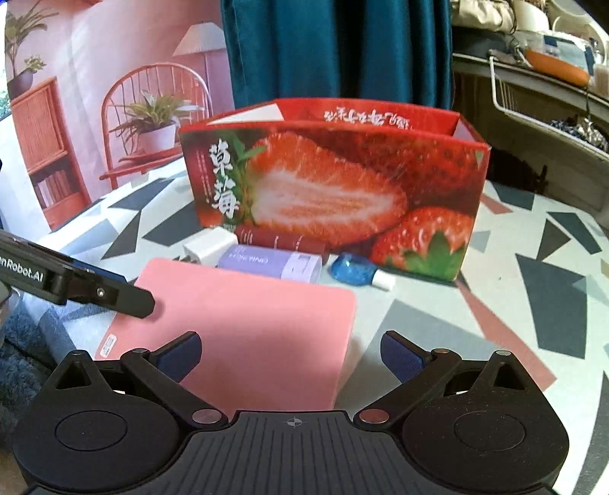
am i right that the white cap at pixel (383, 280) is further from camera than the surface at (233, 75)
no
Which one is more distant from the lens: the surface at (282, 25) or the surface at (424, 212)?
the surface at (282, 25)
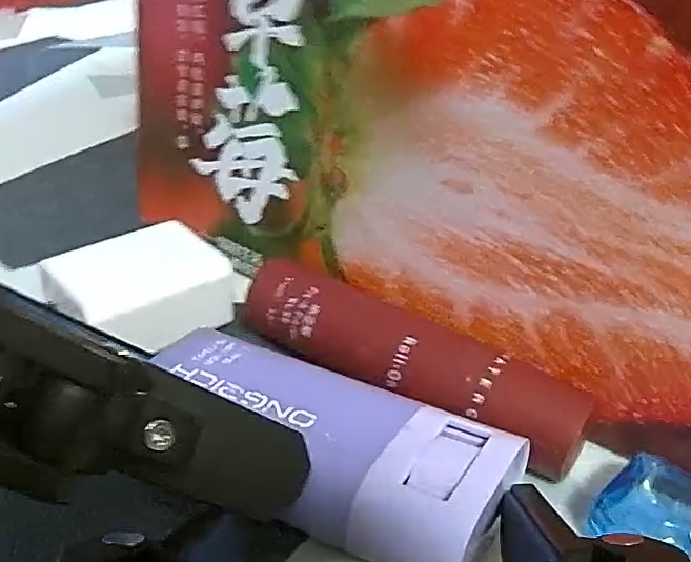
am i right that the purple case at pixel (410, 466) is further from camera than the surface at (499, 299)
no
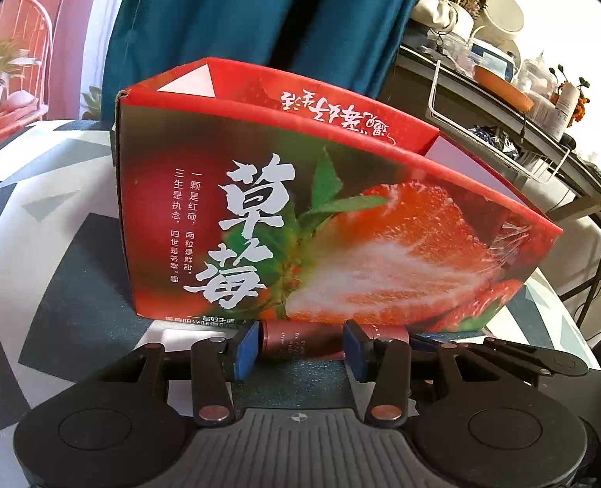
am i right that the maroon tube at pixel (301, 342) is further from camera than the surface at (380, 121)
no
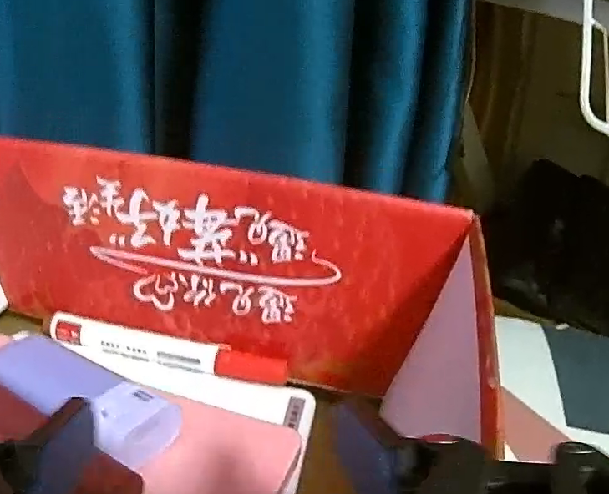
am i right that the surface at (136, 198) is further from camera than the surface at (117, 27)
no
